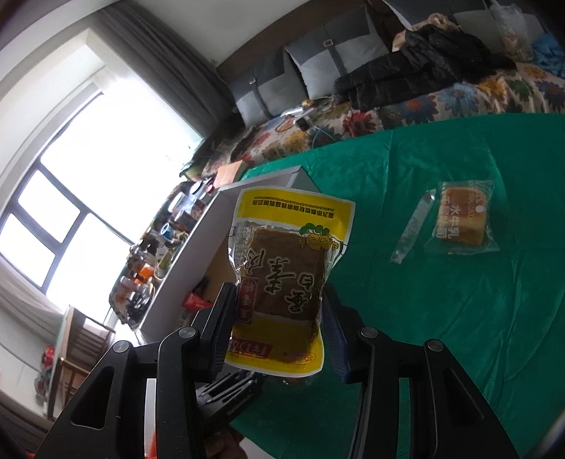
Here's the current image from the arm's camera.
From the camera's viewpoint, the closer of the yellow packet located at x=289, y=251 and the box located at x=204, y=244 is the yellow packet.
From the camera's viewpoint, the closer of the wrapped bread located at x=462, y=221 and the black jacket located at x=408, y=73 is the wrapped bread.
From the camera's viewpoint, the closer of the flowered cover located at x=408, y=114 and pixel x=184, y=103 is the flowered cover located at x=408, y=114.
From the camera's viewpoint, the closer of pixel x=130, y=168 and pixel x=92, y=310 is pixel x=92, y=310.
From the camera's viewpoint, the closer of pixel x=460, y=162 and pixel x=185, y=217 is pixel x=460, y=162.
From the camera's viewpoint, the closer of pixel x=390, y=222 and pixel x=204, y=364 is pixel x=204, y=364.
